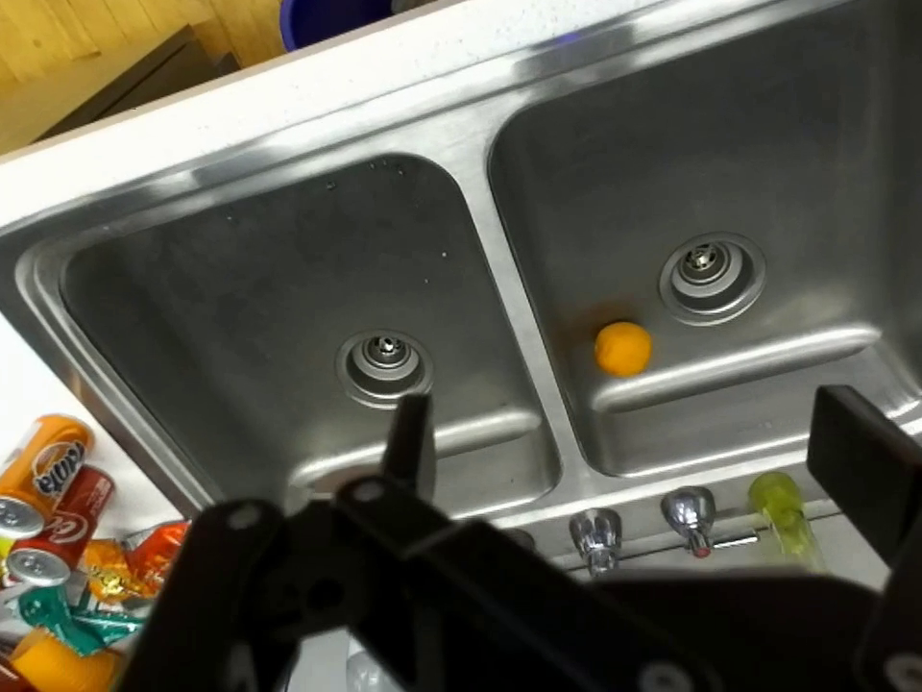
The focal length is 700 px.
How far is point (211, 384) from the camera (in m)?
0.776
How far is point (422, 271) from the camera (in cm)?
73.0
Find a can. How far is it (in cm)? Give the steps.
Position in the image: (16, 506)
Edge pixels: (8, 456), (63, 495)
Size in the image = √((63 − 8)² + (495 − 456)²) = 67 px
True size ≈ 5.7 cm
Distance = focal length × true size / size in the image = 700 × 5.7 / 67 = 59.6 cm
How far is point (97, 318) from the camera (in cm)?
62.8
